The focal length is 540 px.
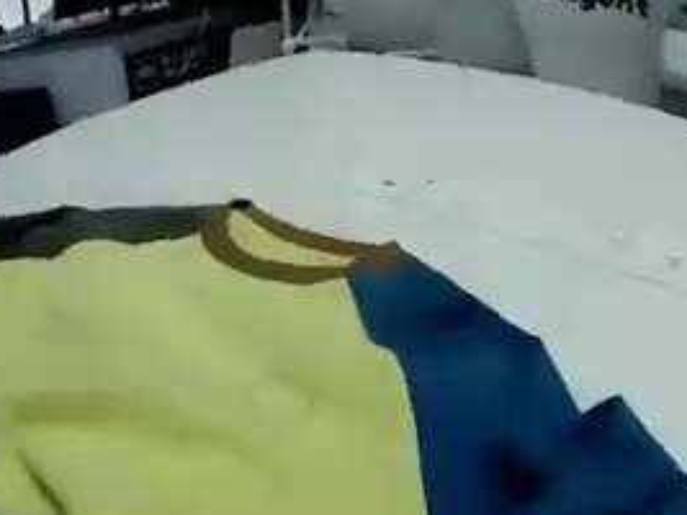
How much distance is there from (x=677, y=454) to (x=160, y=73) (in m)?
2.22

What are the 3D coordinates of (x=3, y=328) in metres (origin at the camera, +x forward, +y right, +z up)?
(0.263, -0.193, -0.035)

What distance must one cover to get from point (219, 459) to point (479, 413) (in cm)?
11.3

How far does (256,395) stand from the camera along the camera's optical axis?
9.19 inches

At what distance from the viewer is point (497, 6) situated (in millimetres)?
1861

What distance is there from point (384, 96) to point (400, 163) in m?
0.27

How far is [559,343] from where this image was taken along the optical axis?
27.0 cm

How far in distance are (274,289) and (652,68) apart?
1.83 m

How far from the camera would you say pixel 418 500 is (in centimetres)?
18.5

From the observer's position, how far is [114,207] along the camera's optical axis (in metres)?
0.42

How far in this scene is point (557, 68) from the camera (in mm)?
2299

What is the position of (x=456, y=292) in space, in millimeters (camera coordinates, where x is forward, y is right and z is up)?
(294, 62, -18)

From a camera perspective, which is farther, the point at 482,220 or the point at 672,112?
the point at 672,112

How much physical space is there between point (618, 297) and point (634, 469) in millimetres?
164

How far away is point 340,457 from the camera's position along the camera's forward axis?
20.4 centimetres

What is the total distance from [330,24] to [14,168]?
2.09 m

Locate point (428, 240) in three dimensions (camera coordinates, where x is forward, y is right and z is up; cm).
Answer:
(36.1, 5.7, 1.2)

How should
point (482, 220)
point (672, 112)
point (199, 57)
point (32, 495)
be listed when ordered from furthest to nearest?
point (199, 57), point (672, 112), point (482, 220), point (32, 495)

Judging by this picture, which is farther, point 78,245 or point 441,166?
point 441,166

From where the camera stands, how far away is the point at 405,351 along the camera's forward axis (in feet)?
0.85

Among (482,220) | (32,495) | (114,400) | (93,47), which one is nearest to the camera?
(32,495)

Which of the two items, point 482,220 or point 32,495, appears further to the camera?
point 482,220

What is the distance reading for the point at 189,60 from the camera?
213.1cm
